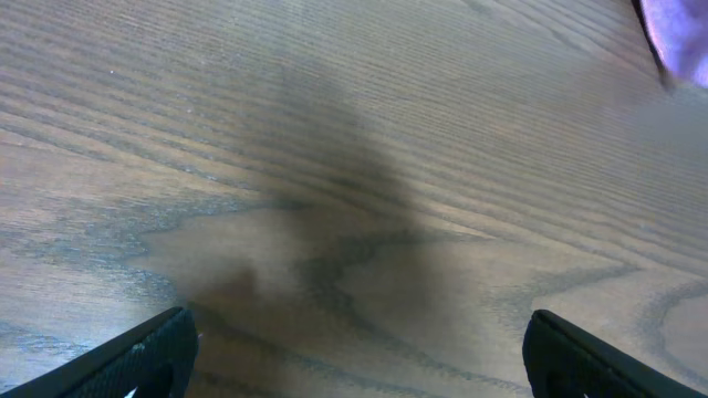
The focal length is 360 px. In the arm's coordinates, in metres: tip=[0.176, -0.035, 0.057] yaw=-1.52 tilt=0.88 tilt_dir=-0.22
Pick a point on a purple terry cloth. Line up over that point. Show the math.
Purple terry cloth: at (679, 61)
Spot straight below the gripper: (304, 331)
Error right in the picture ≈ 0.339 m
Error up in the picture ≈ 0.245 m
Picture right, in the arm's axes = (cos(yaw), sin(yaw)) = (cos(-1.52), sin(-1.52)) = (0.051, -0.999)
Picture up, in the arm's axes = (-sin(yaw), cos(yaw)) = (0.999, 0.051)
Move = error right × picture right + error up × picture up = 0.339 × (0.051, -0.999) + 0.245 × (0.999, 0.051) = (0.262, -0.326) m
Target = tip + move = (0.176, -0.035) + (0.262, -0.326) = (0.438, -0.361) m
Distance to move = √(0.262² + (-0.326)²) = 0.418 m
Lined up before moving (within 0.02 m)? 0.418 ≥ 0.02, so no
